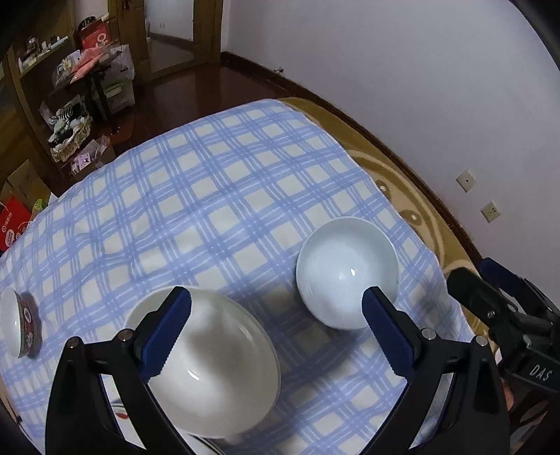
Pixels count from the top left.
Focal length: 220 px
**Question:** Is it the white bowl near (217, 367) or the blue checked cloth near (217, 195) that's farther from the camera? Answer in a sentence.
**Answer:** Checking the white bowl near (217, 367) against the blue checked cloth near (217, 195), the farther from the camera turns out to be the blue checked cloth.

**Question:** From where this photo was taken, how far away is the pale blue-white bowl near (346, 273)? Give it in millimeters. Roughly is fine. Answer in a sentence.
**Answer:** From the look of it, the pale blue-white bowl near (346, 273) is 245 millimetres from the camera.

**Question:** Where along the depth axis is pixel (278, 156), counting from the camera? Give it in millimeters. Roughly is fine. Answer in a sentence.
**Answer:** Pixel (278, 156) appears at a camera distance of 314 millimetres.

**Question:** Camera distance of pixel (147, 130)? Give it in millimeters. Roughly is fine. Answer in a sentence.
**Answer:** The photo places pixel (147, 130) at a depth of 953 millimetres.

**Question:** Between pixel (191, 218) and pixel (420, 200), which is nearer the lens? Answer in a sentence.
**Answer:** For pixel (420, 200) versus pixel (191, 218), closer to the camera is pixel (191, 218).

**Question:** Report the point-to-point distance between the pale blue-white bowl near (346, 273) and the blue checked cloth near (217, 195). Give it in millimeters. Roughly is fine. Answer in a sentence.
**Answer:** As the crow flies, the pale blue-white bowl near (346, 273) to the blue checked cloth near (217, 195) is 187 millimetres.

**Question:** What is the distance between the camera and pixel (352, 228)? Give it in millimeters. Roughly is fine. Answer in a sentence.
**Answer:** The z-distance from the camera to pixel (352, 228) is 224 millimetres.

